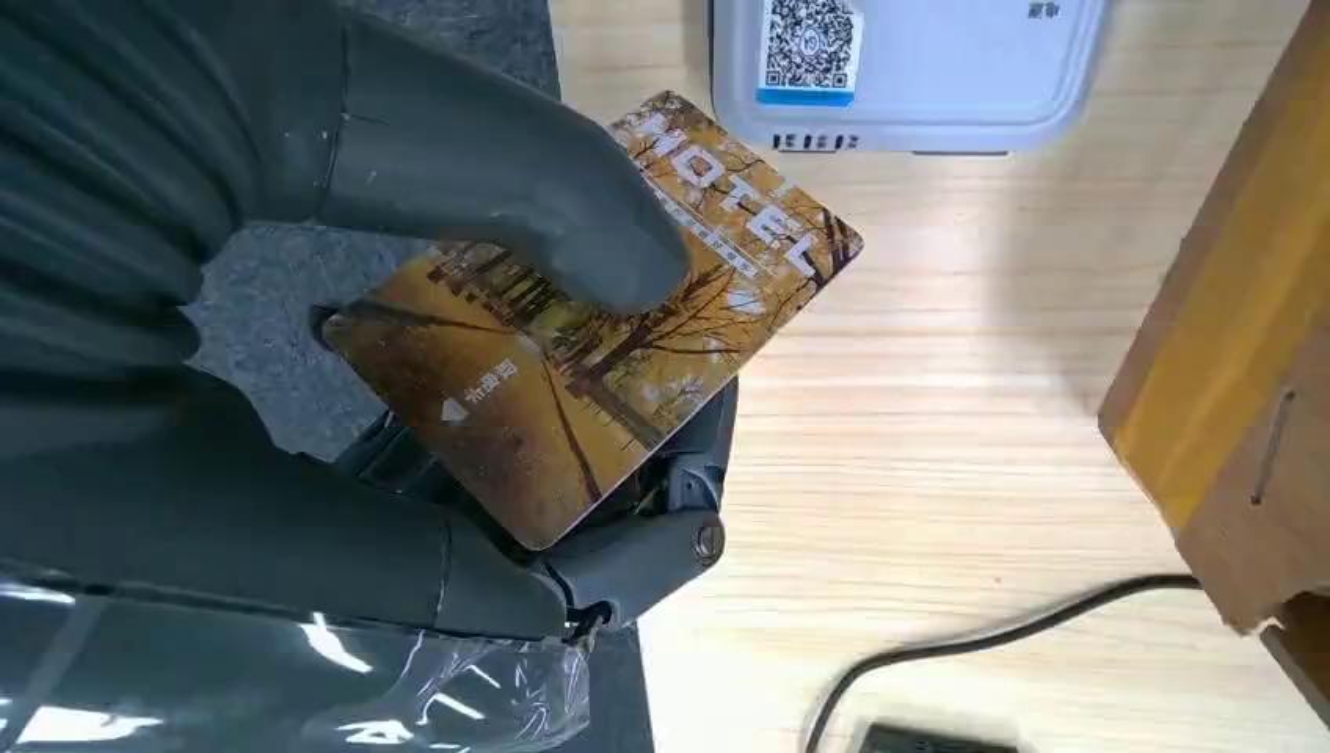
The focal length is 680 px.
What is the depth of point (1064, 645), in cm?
27.9
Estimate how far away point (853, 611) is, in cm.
28.8
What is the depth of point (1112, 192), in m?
0.187
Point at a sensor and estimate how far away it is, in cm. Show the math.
Position in the image: (905, 68)
Endpoints: (712, 77), (1090, 77)
Size in pixels = 1090 - 712 = 378 px
Actual size ≈ 8.8 cm
Depth = focal length * actual size / size in pixels = 680 * 8.8 / 378 = 15.8 cm
